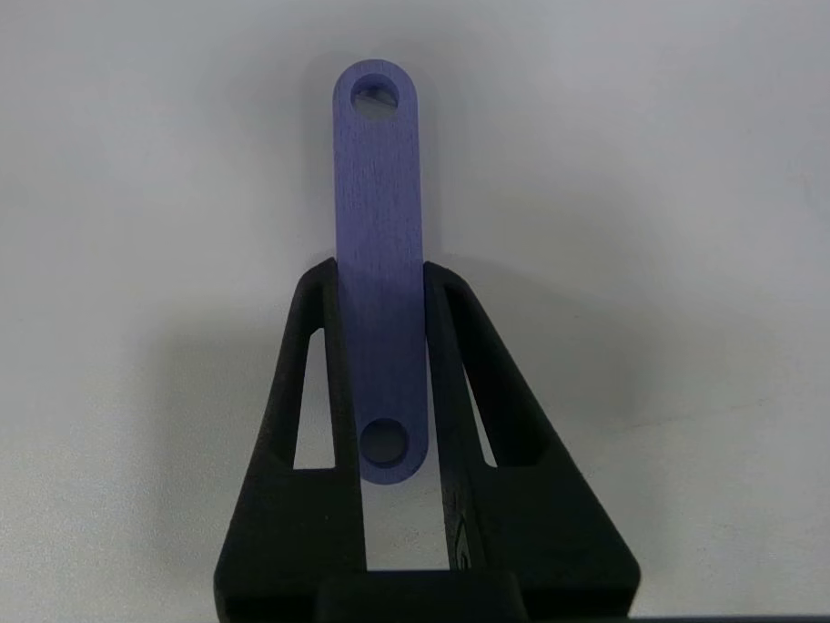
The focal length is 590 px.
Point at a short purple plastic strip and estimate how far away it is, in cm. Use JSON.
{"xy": [401, 387], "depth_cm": 11.3}
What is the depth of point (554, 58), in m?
0.13
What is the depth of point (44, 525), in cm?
12.8
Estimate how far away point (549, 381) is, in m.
0.12
